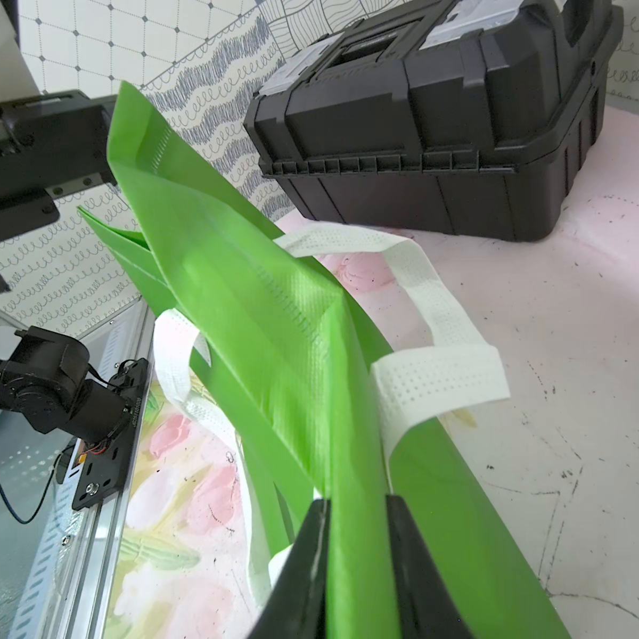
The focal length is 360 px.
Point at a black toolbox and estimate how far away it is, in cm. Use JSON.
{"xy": [427, 123], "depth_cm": 32.1}
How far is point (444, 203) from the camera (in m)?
0.380
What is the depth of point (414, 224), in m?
0.446
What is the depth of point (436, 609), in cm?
6.2
